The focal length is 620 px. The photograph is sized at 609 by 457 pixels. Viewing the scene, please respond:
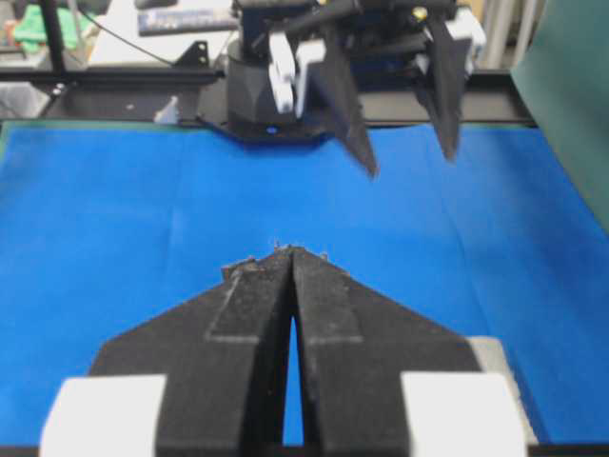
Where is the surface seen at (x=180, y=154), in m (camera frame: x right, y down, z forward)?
(-0.142, -0.098, 0.734)

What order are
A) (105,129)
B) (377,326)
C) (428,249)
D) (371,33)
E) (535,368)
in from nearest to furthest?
(377,326) < (371,33) < (535,368) < (428,249) < (105,129)

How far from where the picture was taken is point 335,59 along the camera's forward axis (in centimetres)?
36.9

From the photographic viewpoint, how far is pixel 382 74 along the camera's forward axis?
1.346 feet

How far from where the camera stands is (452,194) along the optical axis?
26.66 inches

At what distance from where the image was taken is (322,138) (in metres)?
0.76

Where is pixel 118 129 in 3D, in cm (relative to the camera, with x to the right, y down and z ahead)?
(-23.0, -13.7, 78.1)

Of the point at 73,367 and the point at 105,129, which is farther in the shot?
the point at 105,129

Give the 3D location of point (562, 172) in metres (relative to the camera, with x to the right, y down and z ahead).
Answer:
(0.306, -0.075, 0.720)

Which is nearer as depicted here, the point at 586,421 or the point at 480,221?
the point at 586,421

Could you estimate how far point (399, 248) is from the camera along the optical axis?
600 millimetres

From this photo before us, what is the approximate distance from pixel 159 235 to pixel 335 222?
0.579ft

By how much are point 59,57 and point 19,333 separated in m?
0.57

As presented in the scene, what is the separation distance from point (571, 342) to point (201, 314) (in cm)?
48.2

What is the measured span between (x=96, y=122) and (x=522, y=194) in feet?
1.73

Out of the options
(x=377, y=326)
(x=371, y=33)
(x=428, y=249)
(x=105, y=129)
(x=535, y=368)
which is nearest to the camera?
(x=377, y=326)

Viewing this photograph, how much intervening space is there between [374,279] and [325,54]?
0.25 meters

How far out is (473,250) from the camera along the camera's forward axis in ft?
1.97

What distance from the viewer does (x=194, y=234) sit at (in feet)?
2.00

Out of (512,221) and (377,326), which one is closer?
(377,326)

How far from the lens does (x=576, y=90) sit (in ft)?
2.33

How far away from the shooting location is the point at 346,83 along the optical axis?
0.36 m

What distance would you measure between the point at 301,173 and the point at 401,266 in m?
0.18
